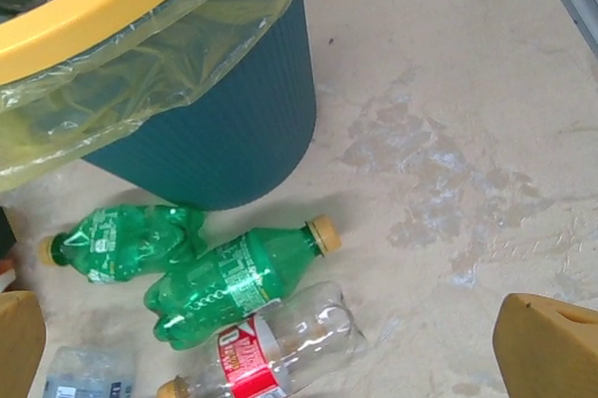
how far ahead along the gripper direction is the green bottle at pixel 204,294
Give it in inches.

7.4 inches

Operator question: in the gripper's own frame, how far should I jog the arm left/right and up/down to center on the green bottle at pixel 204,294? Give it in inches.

1.9 inches left, 7.1 inches down

